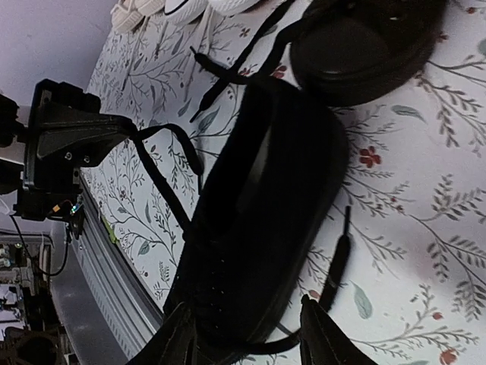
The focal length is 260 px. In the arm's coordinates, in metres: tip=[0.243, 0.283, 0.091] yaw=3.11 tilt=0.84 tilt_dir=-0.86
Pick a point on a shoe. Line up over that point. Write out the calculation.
Shoe: at (363, 47)
Where the gripper would land: (325, 271)
Offset right in the picture ≈ 0.049 m
Offset up in the picture ≈ 0.124 m
Picture right, in the arm's axes = (cos(yaw), sin(yaw)) = (cos(3.11), sin(3.11)) = (-1.000, 0.032)
Picture up, in the arm's axes = (-sin(yaw), cos(yaw)) = (-0.032, -1.000)
Move = offset right * picture right + offset up * picture up = 0.049 * (-1.000, 0.032) + 0.124 * (-0.032, -1.000) = (-0.053, -0.122) m
Target = tip + move = (0.243, 0.283) + (-0.053, -0.122) = (0.190, 0.161) m
Distance to move = sqrt((-0.053)^2 + (-0.122)^2) = 0.133 m
Lined up already (within 0.02 m)? 0.133 >= 0.02, so no
